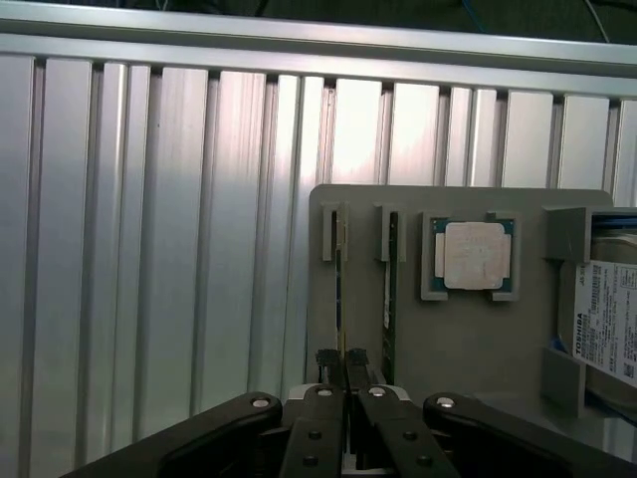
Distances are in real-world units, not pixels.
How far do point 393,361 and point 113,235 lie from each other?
207 mm

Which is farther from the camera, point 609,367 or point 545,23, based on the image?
point 545,23

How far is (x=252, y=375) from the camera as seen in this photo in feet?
0.90

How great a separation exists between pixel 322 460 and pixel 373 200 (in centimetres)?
20.4

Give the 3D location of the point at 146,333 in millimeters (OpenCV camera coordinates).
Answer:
(-119, 62, 271)

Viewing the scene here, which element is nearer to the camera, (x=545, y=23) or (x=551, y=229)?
(x=551, y=229)

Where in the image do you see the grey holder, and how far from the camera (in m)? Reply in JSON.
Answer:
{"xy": [467, 349], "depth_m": 0.265}

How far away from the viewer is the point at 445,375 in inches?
10.43

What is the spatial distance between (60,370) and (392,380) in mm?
229

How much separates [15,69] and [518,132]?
1.148 ft

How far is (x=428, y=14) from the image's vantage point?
1.12 meters

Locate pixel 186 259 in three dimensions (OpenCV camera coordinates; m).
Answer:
(-0.090, 0.011, 0.270)

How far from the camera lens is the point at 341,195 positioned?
263mm

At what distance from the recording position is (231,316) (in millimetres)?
271

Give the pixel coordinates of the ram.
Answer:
(342, 290)

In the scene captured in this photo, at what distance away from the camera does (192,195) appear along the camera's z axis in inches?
10.62

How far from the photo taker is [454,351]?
0.26 metres

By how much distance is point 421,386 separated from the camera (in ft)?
0.87

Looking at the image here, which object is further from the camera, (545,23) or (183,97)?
(545,23)
